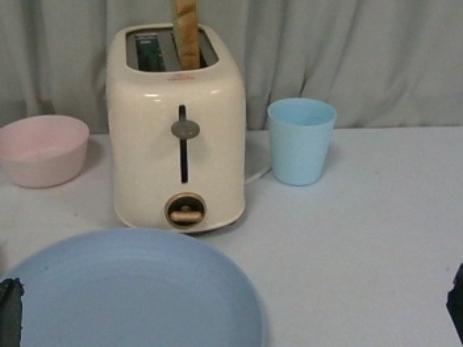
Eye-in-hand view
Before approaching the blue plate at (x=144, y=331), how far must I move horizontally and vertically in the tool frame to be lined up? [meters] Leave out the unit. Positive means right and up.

[-0.032, -0.264]

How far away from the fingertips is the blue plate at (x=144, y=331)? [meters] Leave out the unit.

0.350

